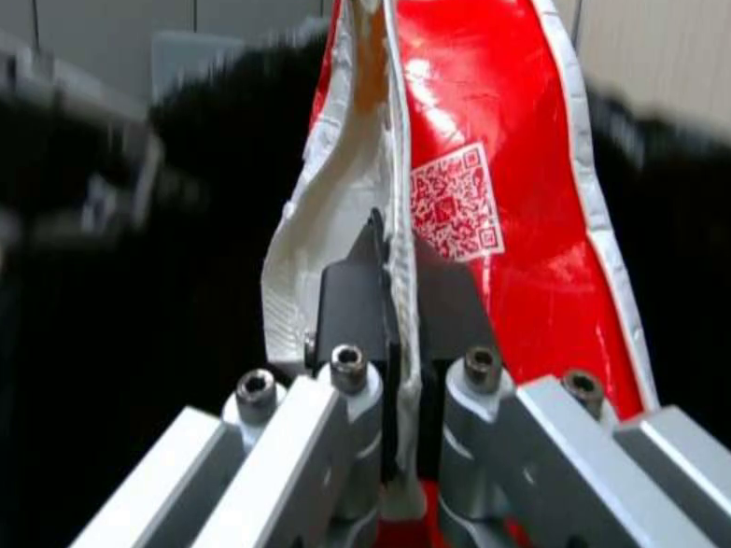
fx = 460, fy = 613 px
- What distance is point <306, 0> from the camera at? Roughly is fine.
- 177cm.
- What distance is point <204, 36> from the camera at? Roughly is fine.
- 164cm.
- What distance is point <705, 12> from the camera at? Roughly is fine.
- 76cm.
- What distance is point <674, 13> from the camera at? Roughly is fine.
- 80cm.
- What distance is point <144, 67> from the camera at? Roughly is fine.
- 157cm.
